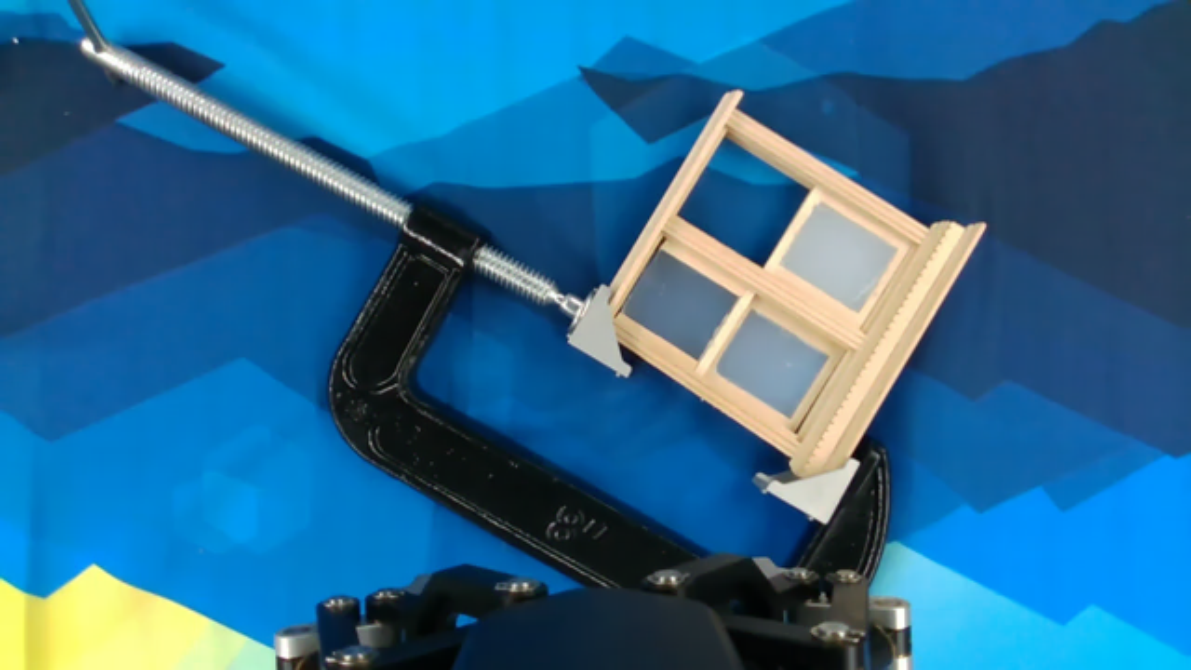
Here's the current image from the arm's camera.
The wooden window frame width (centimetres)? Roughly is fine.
15 cm
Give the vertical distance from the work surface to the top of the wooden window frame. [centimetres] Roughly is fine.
3 cm
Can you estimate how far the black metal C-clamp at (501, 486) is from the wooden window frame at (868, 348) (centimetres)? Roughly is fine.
20 cm
